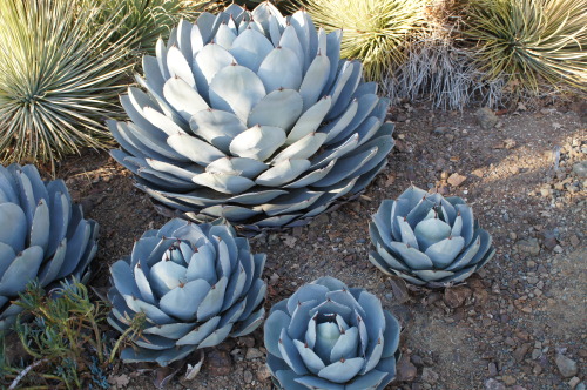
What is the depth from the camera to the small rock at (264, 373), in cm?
198.1
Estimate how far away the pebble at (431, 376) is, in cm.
194.2
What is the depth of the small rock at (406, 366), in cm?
192.1
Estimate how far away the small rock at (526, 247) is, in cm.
224.6
